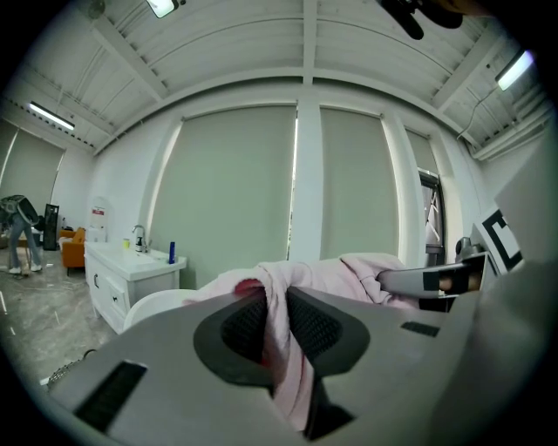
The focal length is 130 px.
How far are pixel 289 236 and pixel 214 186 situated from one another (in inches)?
32.39

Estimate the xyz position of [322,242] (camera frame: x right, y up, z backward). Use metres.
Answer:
(0.347, -0.150, -1.003)

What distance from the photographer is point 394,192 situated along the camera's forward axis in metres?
0.997

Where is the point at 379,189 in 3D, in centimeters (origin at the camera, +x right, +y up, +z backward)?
(92.7, 31.2, -101.2)

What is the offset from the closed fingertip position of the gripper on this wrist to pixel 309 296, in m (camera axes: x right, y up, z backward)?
(0.015, 0.002, 0.025)

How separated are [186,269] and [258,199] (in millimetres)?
954

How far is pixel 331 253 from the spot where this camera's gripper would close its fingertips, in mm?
987

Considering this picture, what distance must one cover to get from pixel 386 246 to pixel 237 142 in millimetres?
1711

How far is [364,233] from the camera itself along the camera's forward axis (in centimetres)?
98.2

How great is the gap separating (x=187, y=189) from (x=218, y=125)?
825 millimetres

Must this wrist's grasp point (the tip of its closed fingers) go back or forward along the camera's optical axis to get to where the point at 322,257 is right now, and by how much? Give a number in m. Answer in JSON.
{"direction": "forward", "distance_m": 0.880}

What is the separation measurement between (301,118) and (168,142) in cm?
163.1

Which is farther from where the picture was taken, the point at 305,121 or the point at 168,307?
the point at 305,121

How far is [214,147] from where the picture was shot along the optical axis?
47.50 inches

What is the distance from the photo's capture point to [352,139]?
3.581 ft

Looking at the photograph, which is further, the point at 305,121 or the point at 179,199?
the point at 179,199

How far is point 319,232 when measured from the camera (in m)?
0.875

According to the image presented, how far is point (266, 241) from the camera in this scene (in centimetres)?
103.2

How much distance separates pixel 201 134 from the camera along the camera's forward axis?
49.57 inches

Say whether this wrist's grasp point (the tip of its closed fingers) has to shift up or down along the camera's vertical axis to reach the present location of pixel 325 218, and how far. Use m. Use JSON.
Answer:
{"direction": "up", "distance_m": 0.097}

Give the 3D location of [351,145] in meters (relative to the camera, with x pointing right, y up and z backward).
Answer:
(0.720, 0.761, -1.084)

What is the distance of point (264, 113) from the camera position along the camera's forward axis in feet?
3.968

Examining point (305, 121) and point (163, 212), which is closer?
point (305, 121)

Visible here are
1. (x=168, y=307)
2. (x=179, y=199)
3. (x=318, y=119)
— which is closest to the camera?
(x=168, y=307)

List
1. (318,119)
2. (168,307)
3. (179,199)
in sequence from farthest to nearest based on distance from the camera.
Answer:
(179,199), (318,119), (168,307)

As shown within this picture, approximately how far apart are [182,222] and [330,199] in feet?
4.519

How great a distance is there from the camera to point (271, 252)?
101.7 cm
